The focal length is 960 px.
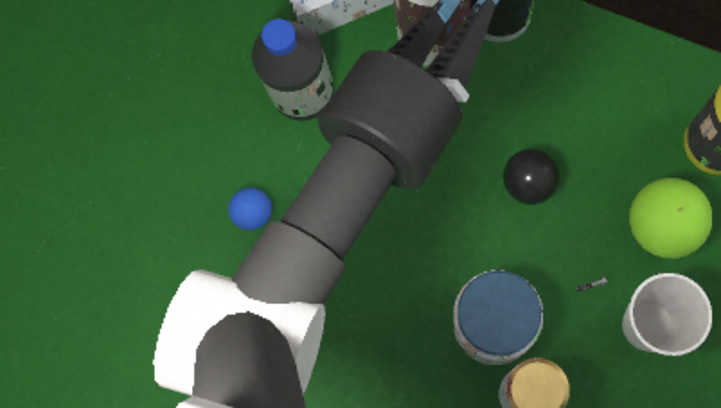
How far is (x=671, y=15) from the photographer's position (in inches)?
58.02

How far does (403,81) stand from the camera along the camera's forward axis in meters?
0.58

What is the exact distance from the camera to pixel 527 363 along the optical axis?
31.56 inches

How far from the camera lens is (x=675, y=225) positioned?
2.882 ft

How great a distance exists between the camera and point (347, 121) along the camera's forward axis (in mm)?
575

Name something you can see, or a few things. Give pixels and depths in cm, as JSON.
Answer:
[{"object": "cup", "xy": [667, 315], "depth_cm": 92.6}, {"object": "jar", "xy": [497, 317], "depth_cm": 85.0}]

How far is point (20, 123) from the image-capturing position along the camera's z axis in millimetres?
1037
